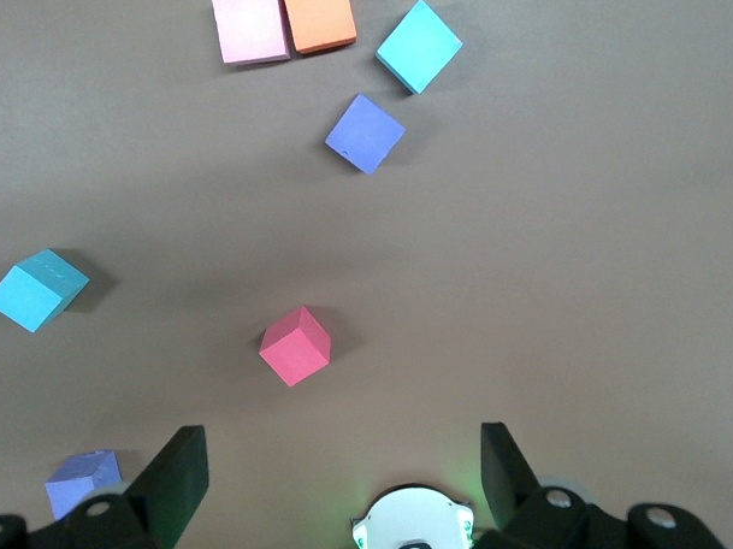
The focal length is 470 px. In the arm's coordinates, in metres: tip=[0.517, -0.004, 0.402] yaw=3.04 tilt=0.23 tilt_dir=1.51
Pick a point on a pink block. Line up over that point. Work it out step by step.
Pink block: at (296, 344)
Where the gripper would land: (359, 196)
Offset right in the image ≈ -0.077 m
Offset up in the image ≈ -0.162 m
Image right, in the arm's axes = (cos(yaw), sin(yaw)) = (cos(3.04), sin(3.04)) = (-0.995, 0.101)
Image up, in the arm's axes = (-sin(yaw), cos(yaw)) = (-0.101, -0.995)
Move = offset right × image right + offset up × image up = -0.077 × (-0.995, 0.101) + (-0.162) × (-0.101, -0.995) = (0.093, 0.153) m
New position = tip + move = (0.517, -0.004) + (0.093, 0.153) = (0.610, 0.149) m
Distance to move = √(0.093² + 0.153²) = 0.179 m
Already lined up (within 0.02 m)? 0.179 ≥ 0.02, so no
